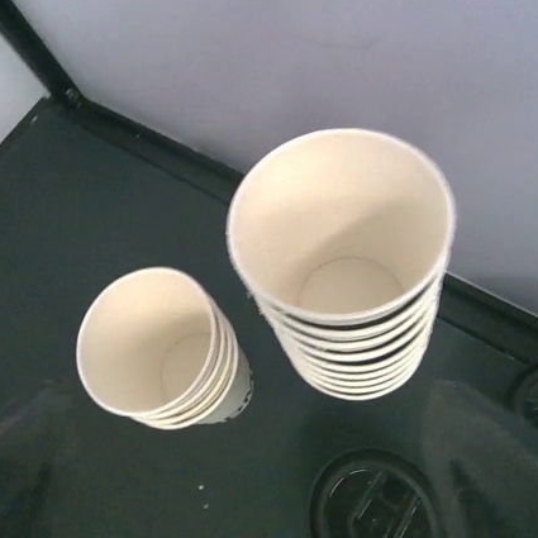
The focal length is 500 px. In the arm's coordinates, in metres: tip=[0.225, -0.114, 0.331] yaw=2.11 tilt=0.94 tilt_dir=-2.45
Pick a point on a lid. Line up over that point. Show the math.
Lid: pixel (371, 494)
Spot straight below the gripper: (332, 461)
Error right in the picture: about 0.022 m
Error up in the picture: about -0.019 m
Picture right, in the arm's axes = (cos(yaw), sin(yaw)) = (cos(2.11), sin(2.11)) = (-0.513, 0.858)
Picture up, in the arm's axes = (-sin(yaw), cos(yaw)) = (-0.858, -0.513)
Move = error right * picture right + error up * picture up = 0.022 * (-0.513, 0.858) + (-0.019) * (-0.858, -0.513) = (0.005, 0.029) m
Goal = tip + move = (0.225, -0.114) + (0.005, 0.029) = (0.230, -0.085) m
Distance to move = sqrt(0.005^2 + 0.029^2) = 0.029 m
Lined up before the move (within 0.02 m)? 0.029 >= 0.02, so no
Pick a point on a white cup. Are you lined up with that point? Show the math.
White cup: pixel (339, 224)
Spot straight below the gripper: (332, 461)
Error right in the picture: about 0.020 m
Error up in the picture: about 0.113 m
Picture right, in the arm's axes = (cos(yaw), sin(yaw)) = (cos(2.11), sin(2.11)) = (-0.513, 0.858)
Picture up, in the arm's axes = (-sin(yaw), cos(yaw)) = (-0.858, -0.513)
Move = error right * picture right + error up * picture up = 0.020 * (-0.513, 0.858) + 0.113 * (-0.858, -0.513) = (-0.107, -0.041) m
Goal = tip + move = (0.225, -0.114) + (-0.107, -0.041) = (0.118, -0.155) m
Distance to move = sqrt((-0.107)^2 + (-0.041)^2) = 0.115 m
Lined up (within 0.02 m)? 0.115 >= 0.02, so no
